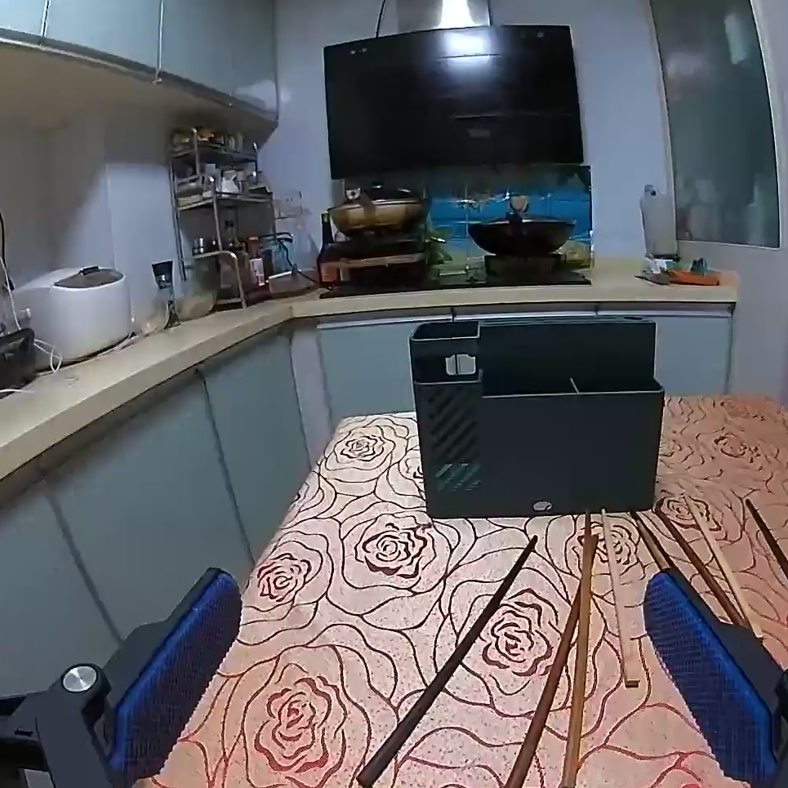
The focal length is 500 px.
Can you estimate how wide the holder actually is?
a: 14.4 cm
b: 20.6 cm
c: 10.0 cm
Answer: b
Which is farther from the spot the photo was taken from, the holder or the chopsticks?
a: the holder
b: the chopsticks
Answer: a
